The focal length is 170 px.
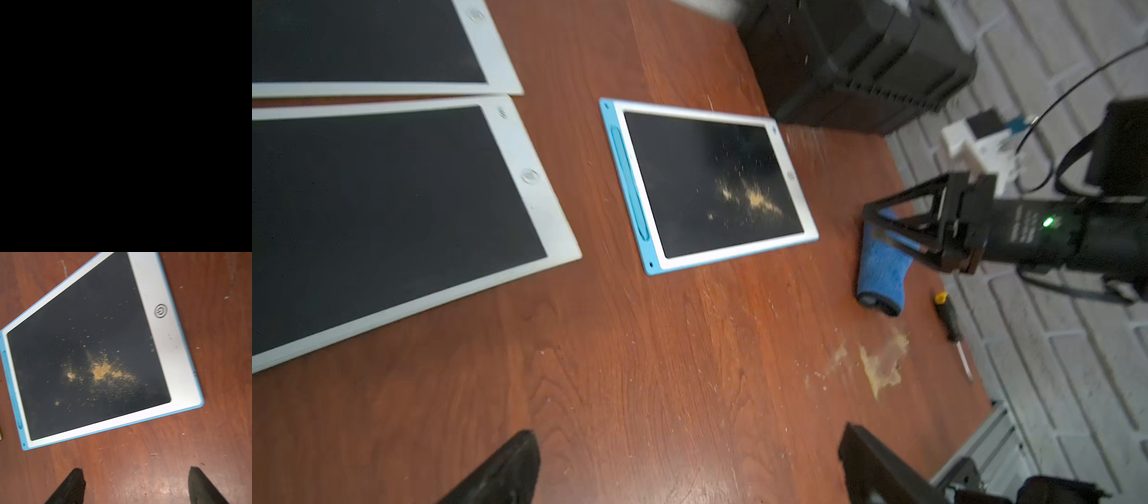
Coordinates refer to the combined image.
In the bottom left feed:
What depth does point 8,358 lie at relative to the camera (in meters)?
0.29

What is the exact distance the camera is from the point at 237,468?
0.487 ft

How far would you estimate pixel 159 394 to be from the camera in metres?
0.18

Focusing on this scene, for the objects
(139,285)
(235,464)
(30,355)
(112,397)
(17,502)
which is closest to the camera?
(235,464)

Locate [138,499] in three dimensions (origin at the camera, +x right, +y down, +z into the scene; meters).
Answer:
(0.015, 0.131, 0.197)

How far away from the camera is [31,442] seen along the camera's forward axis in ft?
0.91

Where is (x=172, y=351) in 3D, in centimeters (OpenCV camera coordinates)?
(4.8, -2.5, 17.2)

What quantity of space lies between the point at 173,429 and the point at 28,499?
0.887 ft

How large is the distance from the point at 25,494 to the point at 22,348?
221mm

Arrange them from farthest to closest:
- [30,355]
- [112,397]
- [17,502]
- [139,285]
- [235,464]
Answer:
[17,502], [30,355], [112,397], [139,285], [235,464]

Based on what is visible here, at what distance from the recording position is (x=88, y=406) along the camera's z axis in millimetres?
224

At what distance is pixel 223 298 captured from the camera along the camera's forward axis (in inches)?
5.88

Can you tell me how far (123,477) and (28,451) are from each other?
17.1 centimetres

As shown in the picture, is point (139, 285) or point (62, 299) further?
point (62, 299)

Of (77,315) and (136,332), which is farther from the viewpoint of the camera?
(77,315)

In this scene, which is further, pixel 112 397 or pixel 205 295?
pixel 112 397

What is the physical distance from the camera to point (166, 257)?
172 mm

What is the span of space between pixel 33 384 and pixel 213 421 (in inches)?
9.81

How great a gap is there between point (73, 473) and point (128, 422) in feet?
0.37

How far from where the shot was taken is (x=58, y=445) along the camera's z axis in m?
0.25

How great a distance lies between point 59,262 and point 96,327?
102mm

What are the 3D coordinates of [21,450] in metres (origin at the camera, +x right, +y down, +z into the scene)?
(-0.168, 0.111, 0.292)

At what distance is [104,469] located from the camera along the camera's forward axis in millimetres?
217
